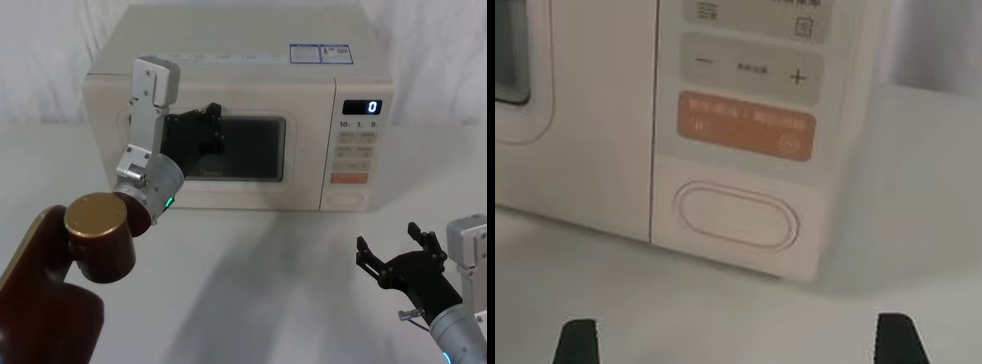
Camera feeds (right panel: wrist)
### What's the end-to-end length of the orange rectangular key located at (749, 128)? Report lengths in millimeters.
57mm

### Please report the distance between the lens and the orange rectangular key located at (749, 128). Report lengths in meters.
0.292m

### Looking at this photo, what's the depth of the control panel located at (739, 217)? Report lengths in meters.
0.314m

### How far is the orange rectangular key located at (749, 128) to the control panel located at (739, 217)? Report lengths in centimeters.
4.6cm

